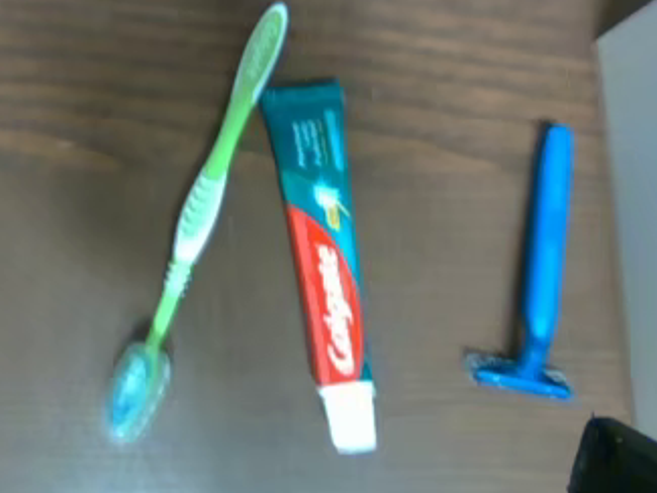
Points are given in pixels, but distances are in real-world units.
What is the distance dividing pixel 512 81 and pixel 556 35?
3.2cm

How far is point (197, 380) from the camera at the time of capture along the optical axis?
0.258m

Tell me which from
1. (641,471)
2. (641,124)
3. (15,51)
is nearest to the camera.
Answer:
(641,471)

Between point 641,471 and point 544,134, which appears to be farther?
point 544,134

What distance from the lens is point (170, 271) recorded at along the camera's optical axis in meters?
0.256

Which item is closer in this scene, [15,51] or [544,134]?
[15,51]

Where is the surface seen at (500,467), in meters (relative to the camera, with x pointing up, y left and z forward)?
(-0.090, -0.069, 0.280)

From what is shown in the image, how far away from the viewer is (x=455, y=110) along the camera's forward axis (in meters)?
0.293

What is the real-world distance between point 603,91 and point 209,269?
19.2cm

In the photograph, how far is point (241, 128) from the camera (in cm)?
26.8

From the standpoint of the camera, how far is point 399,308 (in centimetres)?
27.8

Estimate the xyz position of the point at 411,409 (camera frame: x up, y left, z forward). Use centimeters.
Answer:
(-6.6, -3.3, 27.5)

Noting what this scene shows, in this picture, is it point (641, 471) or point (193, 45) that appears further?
point (193, 45)

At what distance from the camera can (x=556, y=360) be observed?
0.290 meters

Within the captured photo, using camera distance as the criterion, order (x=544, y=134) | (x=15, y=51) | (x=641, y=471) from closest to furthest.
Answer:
(x=641, y=471) → (x=15, y=51) → (x=544, y=134)

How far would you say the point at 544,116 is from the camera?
11.86 inches

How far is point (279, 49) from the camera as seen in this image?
275mm

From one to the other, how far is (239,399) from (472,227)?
0.121 m

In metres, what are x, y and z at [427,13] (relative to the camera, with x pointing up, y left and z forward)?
(0.104, -0.043, 0.295)

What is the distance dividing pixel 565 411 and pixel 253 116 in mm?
179

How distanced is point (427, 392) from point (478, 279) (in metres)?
0.052

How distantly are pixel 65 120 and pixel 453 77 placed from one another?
0.550ft

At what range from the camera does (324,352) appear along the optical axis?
0.252m
